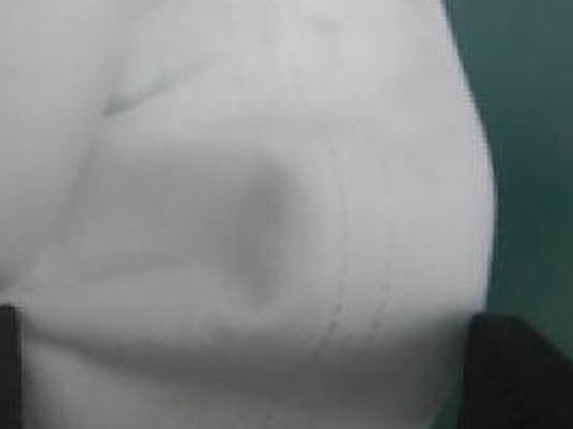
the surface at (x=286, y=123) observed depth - 12.4 cm
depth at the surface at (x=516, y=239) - 14.5 cm
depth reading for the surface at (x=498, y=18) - 13.7 cm
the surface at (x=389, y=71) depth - 13.0 cm
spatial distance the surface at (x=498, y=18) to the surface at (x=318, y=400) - 5.3 cm
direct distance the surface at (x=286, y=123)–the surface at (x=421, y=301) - 2.6 cm
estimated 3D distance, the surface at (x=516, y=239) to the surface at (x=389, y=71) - 3.2 cm
